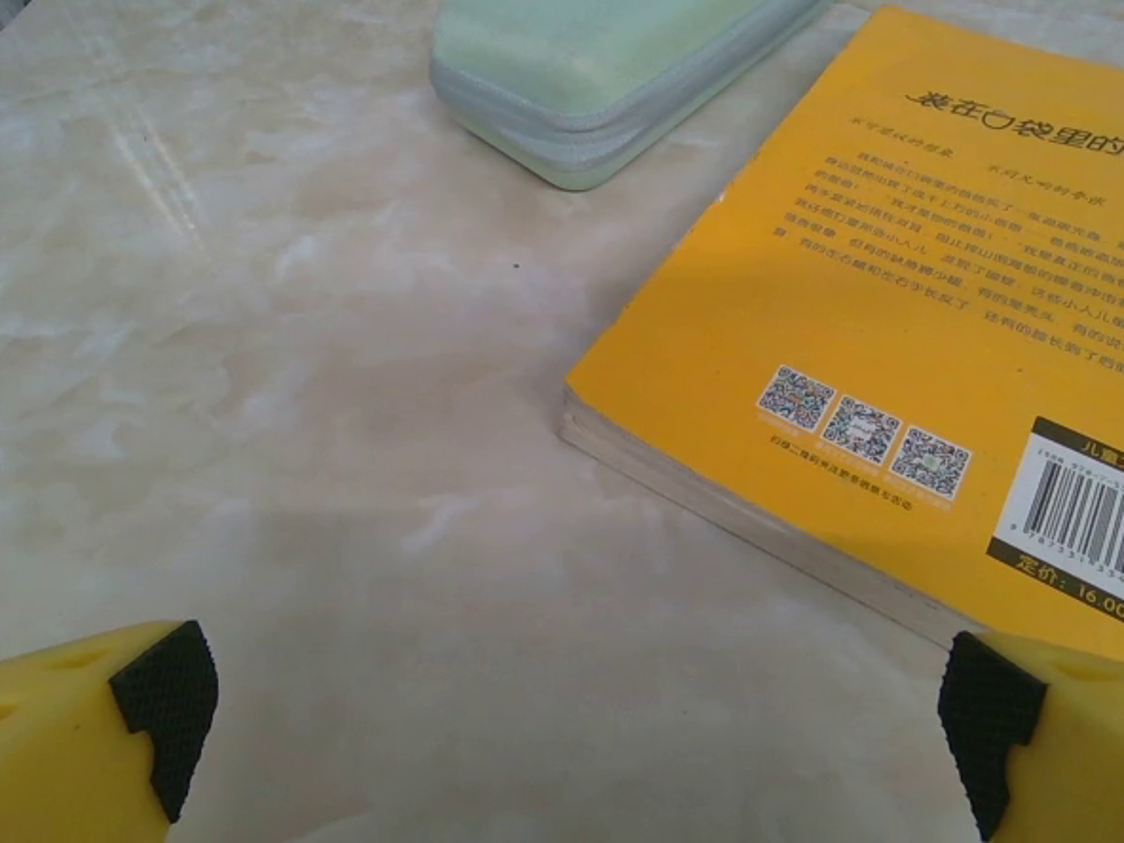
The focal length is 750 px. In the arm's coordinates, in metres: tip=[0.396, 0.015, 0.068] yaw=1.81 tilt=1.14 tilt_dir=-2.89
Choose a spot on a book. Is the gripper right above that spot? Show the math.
Book: pixel (906, 359)
Where the gripper would land: (579, 773)
Gap right in the picture ≈ 0.075 m
Gap up in the picture ≈ 0.084 m
Picture right, in the arm's axes = (cos(yaw), sin(yaw)) = (cos(1.81), sin(1.81)) = (-0.237, 0.972)
Picture up, in the arm's axes = (-sin(yaw), cos(yaw)) = (-0.972, -0.237)
Move = gap right · picture right + gap up · picture up = 0.075 · (-0.237, 0.972) + 0.084 · (-0.972, -0.237) = (-0.099, 0.053) m
Goal = tip + move = (0.396, 0.015) + (-0.099, 0.053) = (0.297, 0.068) m
Length of the move = √((-0.099)² + 0.053²) = 0.112 m
Lined up (within 0.02 m)? 0.112 ≥ 0.02, so no
